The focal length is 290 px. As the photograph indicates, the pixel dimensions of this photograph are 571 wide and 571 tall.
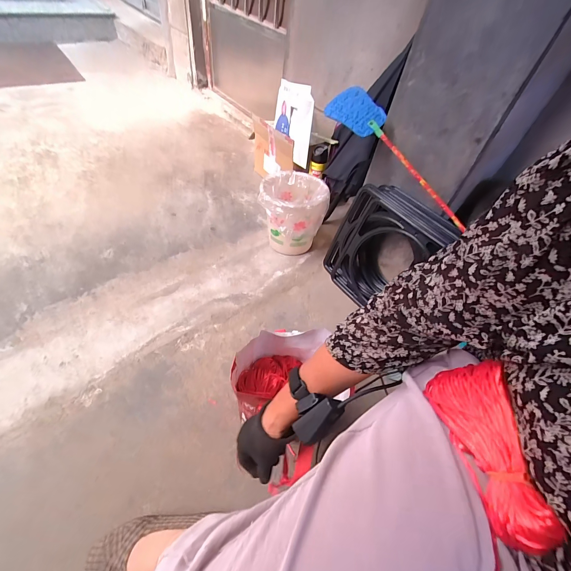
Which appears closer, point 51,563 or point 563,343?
point 563,343

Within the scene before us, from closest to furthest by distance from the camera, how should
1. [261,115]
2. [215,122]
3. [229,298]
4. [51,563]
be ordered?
[51,563]
[229,298]
[215,122]
[261,115]

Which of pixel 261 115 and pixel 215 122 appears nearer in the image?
pixel 215 122

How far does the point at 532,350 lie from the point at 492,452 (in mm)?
88

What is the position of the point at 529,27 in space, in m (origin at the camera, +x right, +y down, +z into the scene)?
(0.410, -0.434, 0.496)

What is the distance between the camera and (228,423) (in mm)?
698

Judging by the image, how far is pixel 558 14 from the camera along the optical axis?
46.4 centimetres

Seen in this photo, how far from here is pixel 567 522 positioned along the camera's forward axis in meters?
0.173

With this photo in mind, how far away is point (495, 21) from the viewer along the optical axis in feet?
1.623

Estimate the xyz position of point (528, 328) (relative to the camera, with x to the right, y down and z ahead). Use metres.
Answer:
(0.168, 0.030, 0.203)

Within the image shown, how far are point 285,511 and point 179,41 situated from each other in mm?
2555

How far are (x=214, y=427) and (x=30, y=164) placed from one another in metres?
1.484

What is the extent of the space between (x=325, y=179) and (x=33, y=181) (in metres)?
1.263

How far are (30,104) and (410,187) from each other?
7.093ft

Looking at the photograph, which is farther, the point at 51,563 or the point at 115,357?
the point at 115,357

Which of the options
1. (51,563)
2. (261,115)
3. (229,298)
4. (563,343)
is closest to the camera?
(563,343)

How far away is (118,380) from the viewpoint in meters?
0.750

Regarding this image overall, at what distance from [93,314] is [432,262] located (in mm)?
934

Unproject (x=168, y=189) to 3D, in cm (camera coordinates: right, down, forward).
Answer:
(-52.2, -42.8, 131.0)

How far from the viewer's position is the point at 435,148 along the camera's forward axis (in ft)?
2.189

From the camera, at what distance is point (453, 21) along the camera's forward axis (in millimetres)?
503

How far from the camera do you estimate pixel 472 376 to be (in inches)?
10.18

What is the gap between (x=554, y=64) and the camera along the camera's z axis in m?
0.556
